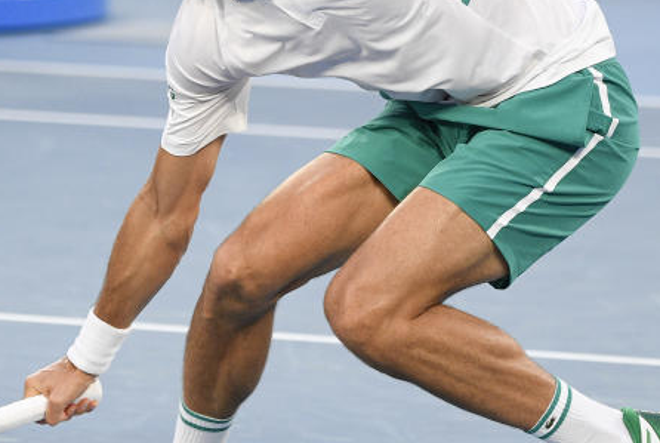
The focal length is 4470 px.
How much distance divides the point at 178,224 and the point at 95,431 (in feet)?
4.84

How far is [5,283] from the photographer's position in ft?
36.3

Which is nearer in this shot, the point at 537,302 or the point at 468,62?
the point at 468,62

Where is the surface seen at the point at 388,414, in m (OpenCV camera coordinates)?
(0.12, 0.39, 9.15)

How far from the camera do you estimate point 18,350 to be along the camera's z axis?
32.4ft

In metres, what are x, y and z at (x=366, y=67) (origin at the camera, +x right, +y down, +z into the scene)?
(0.06, -0.25, 7.37)

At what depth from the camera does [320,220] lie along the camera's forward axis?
24.4ft

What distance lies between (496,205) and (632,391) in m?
2.34

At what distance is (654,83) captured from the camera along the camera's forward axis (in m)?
17.3

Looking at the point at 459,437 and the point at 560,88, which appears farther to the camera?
the point at 459,437

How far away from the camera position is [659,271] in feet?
38.0

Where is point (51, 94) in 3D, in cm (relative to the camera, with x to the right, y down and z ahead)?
(-102, -46, 1630)

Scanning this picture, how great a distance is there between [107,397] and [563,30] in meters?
2.04

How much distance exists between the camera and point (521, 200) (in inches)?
287

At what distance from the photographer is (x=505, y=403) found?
712 centimetres

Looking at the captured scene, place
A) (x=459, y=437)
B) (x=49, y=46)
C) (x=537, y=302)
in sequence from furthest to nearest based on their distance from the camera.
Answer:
(x=49, y=46), (x=537, y=302), (x=459, y=437)

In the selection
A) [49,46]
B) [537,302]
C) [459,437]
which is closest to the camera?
[459,437]

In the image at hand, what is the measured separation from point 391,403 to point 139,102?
6847mm

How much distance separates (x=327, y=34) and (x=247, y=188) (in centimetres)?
600

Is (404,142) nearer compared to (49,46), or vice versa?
(404,142)

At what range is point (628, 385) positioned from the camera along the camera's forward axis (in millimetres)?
9565

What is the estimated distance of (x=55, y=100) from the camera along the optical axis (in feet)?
52.7

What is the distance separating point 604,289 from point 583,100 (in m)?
3.82
